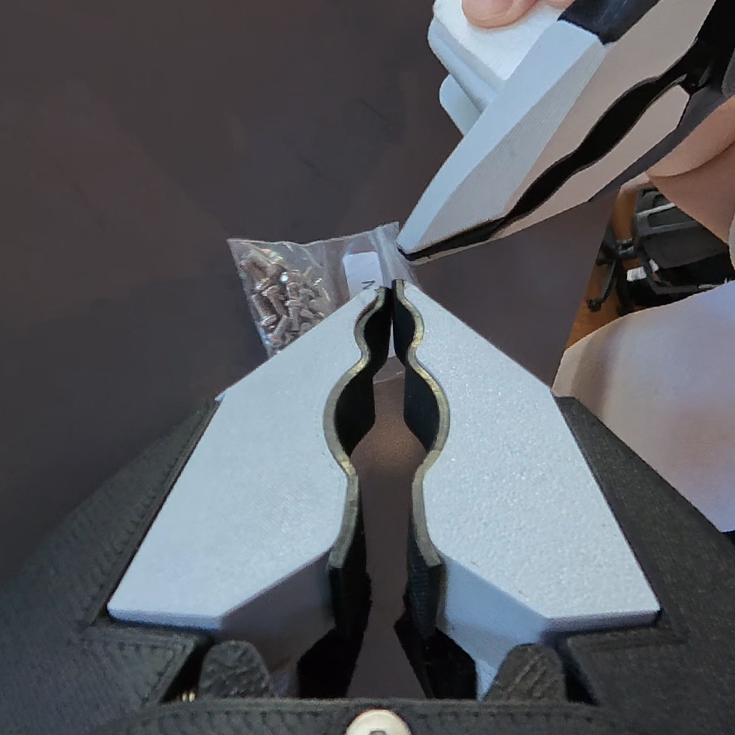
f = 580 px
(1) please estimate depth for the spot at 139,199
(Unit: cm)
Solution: Close to 12.4 cm.
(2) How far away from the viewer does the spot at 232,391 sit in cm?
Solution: 10.0 cm, roughly.
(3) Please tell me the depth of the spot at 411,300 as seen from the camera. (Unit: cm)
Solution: Depth: 12.3 cm.
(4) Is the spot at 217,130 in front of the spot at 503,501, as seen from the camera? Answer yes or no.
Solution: No
